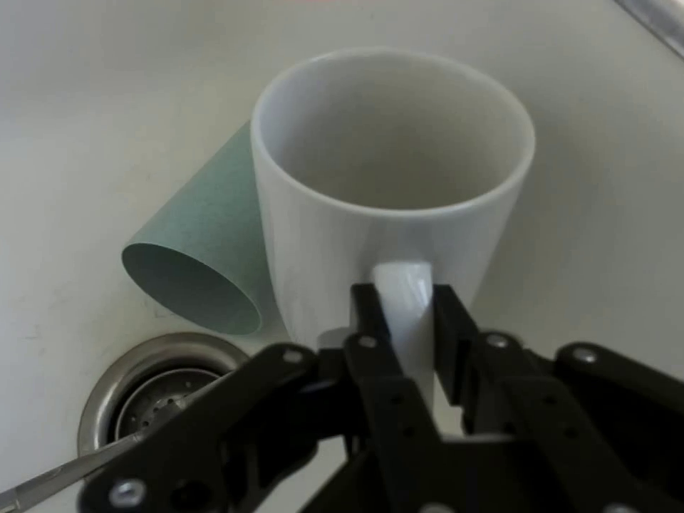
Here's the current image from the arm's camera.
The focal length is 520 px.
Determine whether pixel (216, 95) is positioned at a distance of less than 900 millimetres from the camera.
Yes.

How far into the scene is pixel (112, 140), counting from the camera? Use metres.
Approximately 0.377 metres.

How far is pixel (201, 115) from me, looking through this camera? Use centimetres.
Approximately 39.0 centimetres.

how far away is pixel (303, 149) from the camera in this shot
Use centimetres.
Approximately 20.0 centimetres.

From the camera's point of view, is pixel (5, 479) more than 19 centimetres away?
Yes.

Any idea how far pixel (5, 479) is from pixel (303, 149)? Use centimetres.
Approximately 24.5 centimetres.

